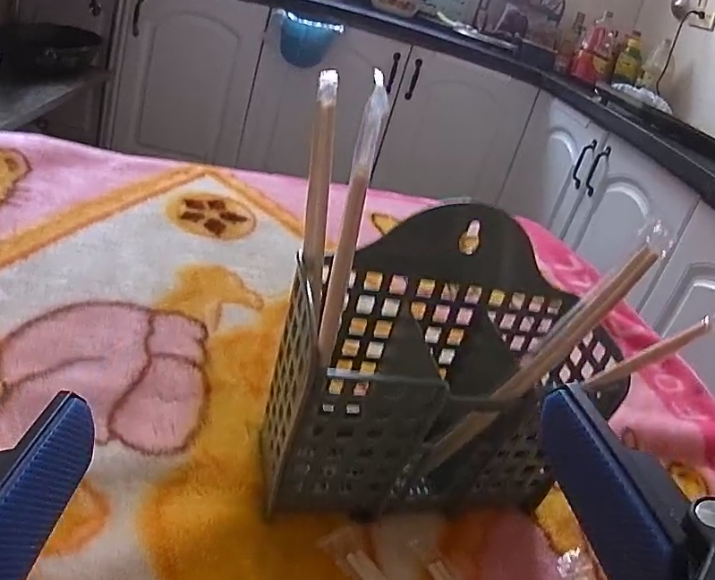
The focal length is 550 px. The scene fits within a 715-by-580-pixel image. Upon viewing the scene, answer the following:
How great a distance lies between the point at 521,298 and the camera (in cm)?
32.4

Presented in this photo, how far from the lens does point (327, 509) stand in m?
0.283

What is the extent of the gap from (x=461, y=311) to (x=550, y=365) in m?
0.077

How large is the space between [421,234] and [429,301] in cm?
4.1

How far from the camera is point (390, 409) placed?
0.244 metres

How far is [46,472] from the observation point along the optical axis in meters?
0.083

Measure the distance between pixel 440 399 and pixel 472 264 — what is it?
85 millimetres

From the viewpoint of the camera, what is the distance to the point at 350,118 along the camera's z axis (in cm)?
155.8

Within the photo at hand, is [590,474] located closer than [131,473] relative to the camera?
Yes

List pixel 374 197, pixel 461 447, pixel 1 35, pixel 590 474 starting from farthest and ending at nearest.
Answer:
pixel 1 35 → pixel 374 197 → pixel 461 447 → pixel 590 474

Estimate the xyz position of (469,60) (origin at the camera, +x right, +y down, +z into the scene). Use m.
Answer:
(0.335, -0.658, 1.483)

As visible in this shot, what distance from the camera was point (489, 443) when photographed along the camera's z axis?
0.906ft

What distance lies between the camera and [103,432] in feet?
0.917

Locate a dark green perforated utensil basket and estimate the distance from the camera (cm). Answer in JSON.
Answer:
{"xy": [403, 388], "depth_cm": 23.8}

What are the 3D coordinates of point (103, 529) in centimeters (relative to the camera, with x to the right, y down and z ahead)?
(-12.0, 12.0, 23.1)

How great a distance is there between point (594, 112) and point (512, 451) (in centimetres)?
115.7

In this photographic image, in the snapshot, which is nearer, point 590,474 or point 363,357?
point 590,474

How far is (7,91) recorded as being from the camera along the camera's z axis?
3.337ft
